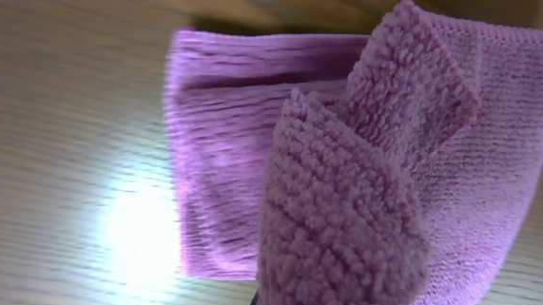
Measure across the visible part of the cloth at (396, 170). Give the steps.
True size ≈ 17.8 cm
Endpoints: (174, 172), (541, 169)
Size in pixels = sqrt((541 - 174)^2 + (172 - 169)^2) = 367 px
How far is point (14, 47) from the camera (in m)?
0.120
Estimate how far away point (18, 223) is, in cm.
14.1
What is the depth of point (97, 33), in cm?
12.1
